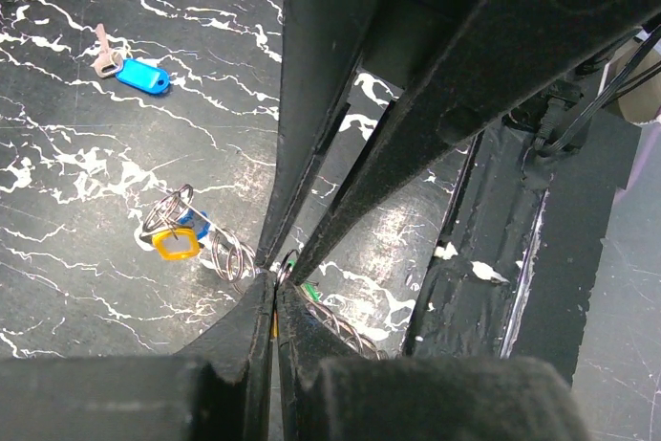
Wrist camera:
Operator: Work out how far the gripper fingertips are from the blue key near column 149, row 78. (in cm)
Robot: 25.9cm.
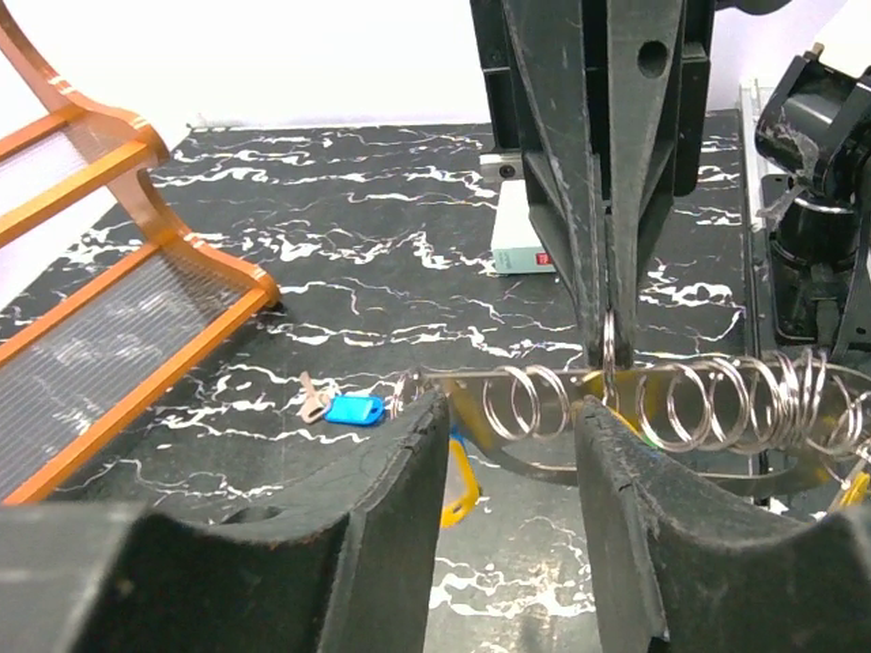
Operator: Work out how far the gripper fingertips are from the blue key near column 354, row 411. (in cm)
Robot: 30.0cm.
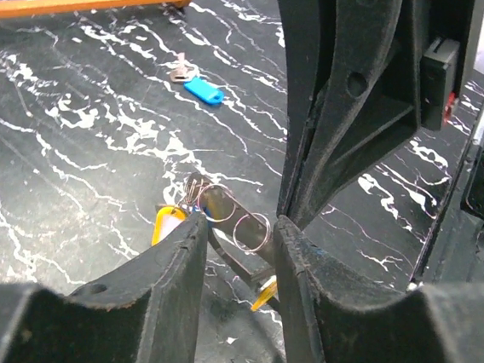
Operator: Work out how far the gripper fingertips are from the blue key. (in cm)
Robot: 27.2cm.
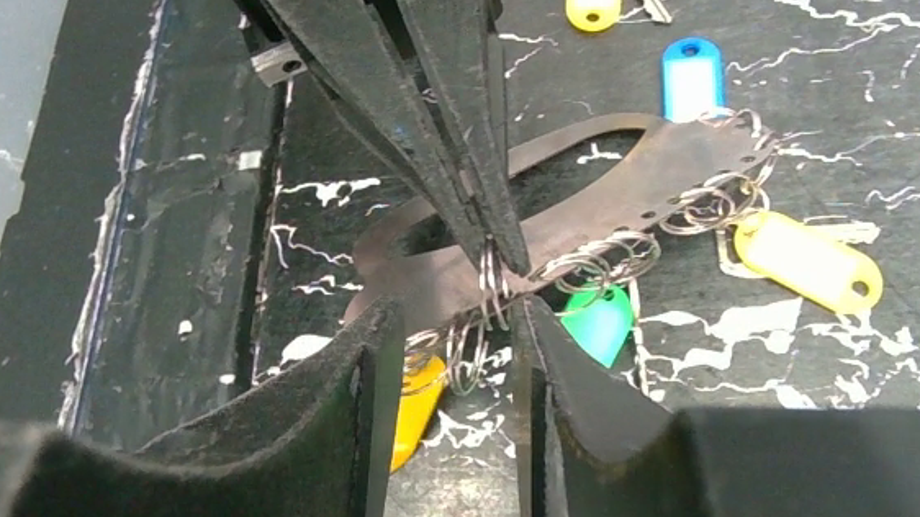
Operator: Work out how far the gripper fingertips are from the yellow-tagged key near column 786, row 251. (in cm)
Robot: 13.8cm.
